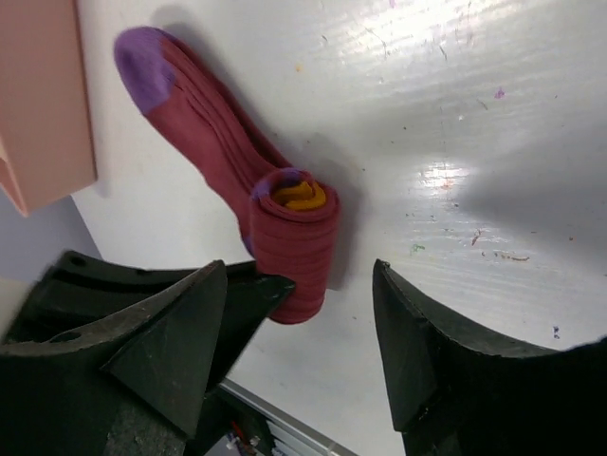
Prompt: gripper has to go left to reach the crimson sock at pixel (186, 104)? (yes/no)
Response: Yes.

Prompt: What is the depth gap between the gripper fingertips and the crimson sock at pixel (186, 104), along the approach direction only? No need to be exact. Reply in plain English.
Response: Measured along the approach axis, the fingertips are short of the crimson sock at pixel (186, 104) by 5 inches.

